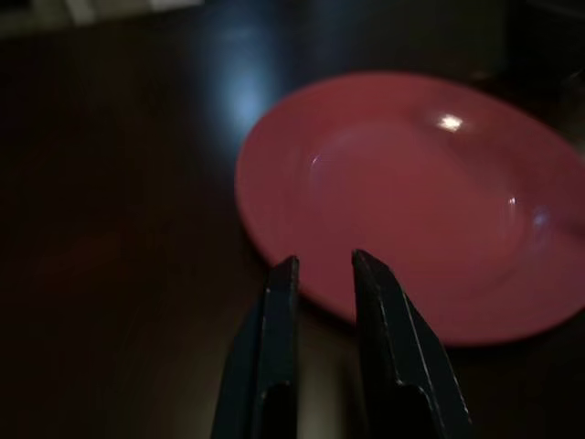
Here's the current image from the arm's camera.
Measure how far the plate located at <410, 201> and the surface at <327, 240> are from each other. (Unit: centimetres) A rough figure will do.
~6 centimetres

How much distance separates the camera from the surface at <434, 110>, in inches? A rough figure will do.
~10 inches

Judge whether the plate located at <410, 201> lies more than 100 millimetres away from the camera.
Yes

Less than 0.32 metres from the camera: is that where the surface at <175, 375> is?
Yes

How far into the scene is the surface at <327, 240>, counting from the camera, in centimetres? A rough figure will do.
~18 centimetres

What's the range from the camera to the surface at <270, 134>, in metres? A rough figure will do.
~0.22 metres

